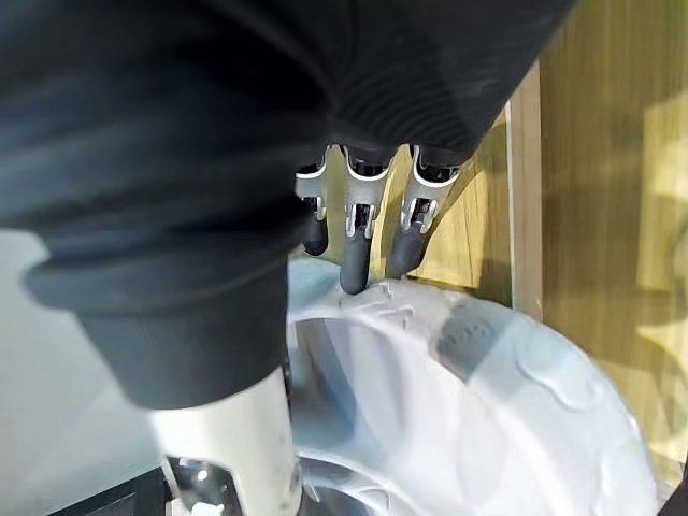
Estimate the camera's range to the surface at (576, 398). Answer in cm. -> 9.9 centimeters
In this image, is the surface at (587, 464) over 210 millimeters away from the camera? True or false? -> False
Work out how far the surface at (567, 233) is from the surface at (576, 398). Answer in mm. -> 153 millimeters
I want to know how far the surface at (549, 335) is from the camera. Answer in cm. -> 11.3 centimeters
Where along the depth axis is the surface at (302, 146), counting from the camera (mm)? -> 53 millimeters
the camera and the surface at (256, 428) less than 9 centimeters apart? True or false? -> True
